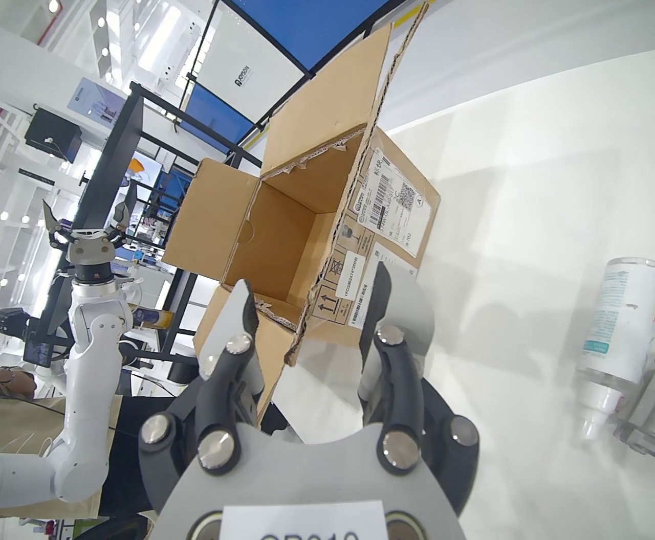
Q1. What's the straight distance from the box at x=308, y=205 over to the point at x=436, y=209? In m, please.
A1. About 0.290 m apart.

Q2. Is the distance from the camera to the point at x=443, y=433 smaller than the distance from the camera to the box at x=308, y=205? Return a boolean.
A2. true

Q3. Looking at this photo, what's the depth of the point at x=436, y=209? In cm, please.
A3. 35.1 cm from the camera.

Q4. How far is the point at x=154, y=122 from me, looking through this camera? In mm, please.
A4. 3221 mm, roughly.

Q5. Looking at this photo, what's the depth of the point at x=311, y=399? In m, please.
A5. It's 0.430 m away.

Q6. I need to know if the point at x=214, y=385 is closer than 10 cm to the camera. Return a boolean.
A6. true

